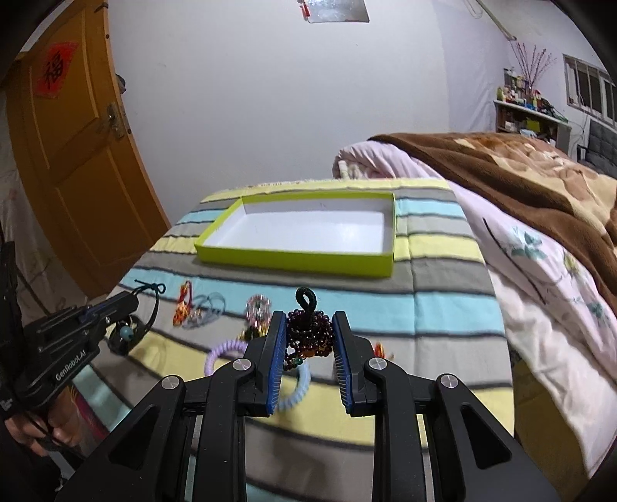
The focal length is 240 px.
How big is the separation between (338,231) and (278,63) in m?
1.207

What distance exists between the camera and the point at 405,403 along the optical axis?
54mm

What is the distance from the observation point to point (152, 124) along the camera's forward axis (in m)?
0.968

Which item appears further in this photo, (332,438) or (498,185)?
(498,185)

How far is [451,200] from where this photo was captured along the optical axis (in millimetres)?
351

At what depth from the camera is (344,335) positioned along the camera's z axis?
0.309 feet

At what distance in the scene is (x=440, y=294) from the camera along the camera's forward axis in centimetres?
21.6

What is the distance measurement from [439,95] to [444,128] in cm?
27.1

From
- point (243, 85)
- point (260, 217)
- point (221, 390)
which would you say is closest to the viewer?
point (221, 390)

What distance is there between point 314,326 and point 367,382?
5.3 cm

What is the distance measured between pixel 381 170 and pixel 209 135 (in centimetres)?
100.3

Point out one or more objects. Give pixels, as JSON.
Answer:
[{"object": "dark-red beaded bracelet", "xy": [310, 332]}]

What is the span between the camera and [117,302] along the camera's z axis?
15.5 cm

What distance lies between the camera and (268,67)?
96.2 cm

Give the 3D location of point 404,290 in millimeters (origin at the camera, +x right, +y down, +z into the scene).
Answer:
(103, 33, 234)

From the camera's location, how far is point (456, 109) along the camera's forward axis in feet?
4.235

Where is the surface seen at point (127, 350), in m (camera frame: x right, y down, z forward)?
(-0.233, 0.119, 0.227)

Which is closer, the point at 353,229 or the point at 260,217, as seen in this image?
the point at 353,229
